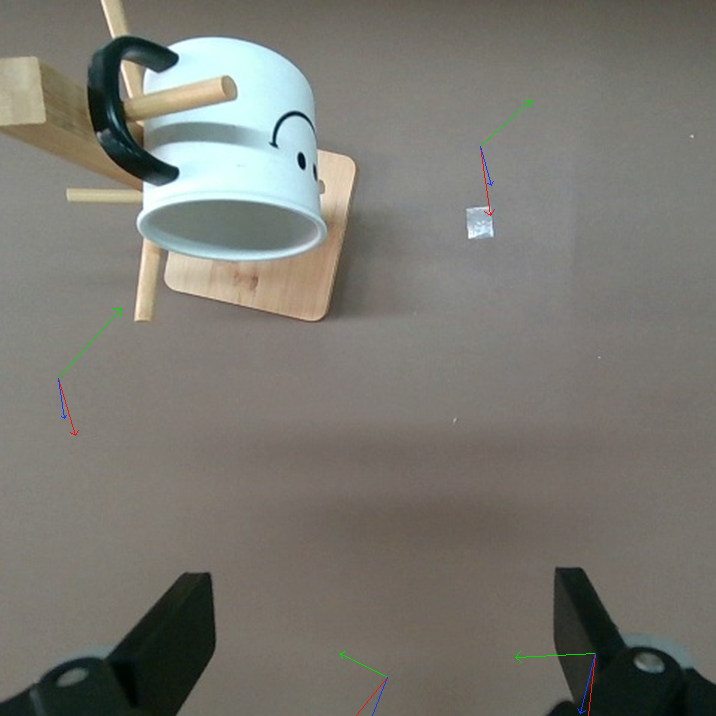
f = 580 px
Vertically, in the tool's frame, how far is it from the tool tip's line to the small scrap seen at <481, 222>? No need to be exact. up: 164 millimeters
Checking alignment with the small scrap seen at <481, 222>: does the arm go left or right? right
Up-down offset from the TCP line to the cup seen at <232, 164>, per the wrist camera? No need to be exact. up: 146 millimeters
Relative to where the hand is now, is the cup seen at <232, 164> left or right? left
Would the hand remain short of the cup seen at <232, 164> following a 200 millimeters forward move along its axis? nope
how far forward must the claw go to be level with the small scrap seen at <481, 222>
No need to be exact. 410 millimeters
